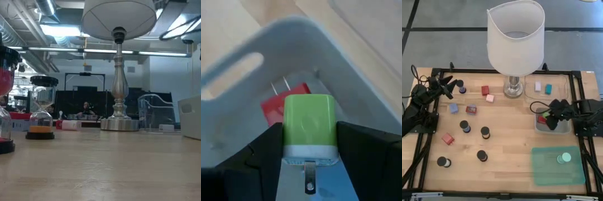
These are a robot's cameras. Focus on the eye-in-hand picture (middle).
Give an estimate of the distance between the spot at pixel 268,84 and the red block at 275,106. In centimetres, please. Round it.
Somewhere around 4 cm.
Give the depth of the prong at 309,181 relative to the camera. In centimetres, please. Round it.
Roughly 9 cm.
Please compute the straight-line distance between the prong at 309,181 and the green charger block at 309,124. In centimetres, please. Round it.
About 3 cm.
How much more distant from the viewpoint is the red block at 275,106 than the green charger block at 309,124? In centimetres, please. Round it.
Close to 5 cm.
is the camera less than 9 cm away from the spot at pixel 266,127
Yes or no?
No.
